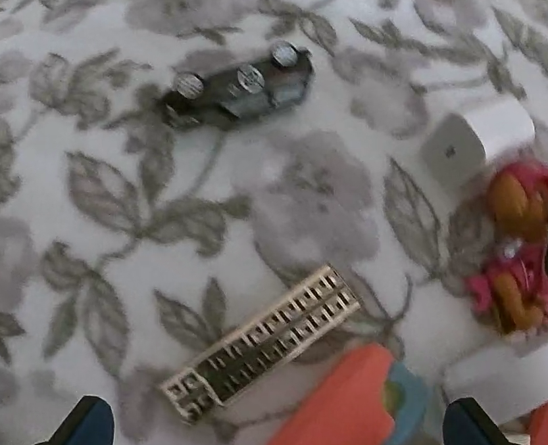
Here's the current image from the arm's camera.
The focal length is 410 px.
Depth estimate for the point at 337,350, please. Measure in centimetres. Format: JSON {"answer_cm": 15.4}
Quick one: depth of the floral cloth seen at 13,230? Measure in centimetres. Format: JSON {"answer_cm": 16.8}
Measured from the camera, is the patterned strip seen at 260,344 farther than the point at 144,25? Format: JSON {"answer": false}
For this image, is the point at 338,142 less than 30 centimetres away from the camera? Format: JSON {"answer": true}
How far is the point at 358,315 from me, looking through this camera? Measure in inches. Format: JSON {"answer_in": 6.3}
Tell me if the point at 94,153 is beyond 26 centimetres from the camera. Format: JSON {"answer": false}
